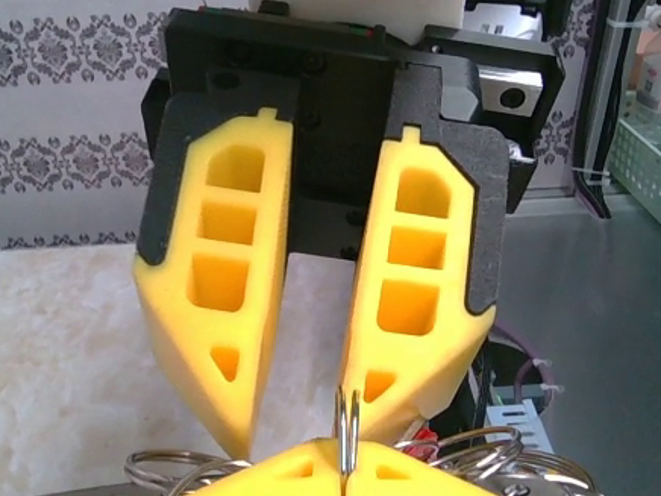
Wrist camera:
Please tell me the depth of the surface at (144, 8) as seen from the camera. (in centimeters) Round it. 62 centimeters.
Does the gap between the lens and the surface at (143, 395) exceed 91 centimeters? No.
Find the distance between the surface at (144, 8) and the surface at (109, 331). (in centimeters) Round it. 33 centimeters.
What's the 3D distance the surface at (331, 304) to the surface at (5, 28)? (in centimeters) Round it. 45 centimeters.
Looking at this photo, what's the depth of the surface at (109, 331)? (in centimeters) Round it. 57 centimeters.
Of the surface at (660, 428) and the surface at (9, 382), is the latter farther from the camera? Yes.
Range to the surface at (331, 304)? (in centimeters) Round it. 59 centimeters.
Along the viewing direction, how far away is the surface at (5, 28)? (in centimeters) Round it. 63 centimeters.
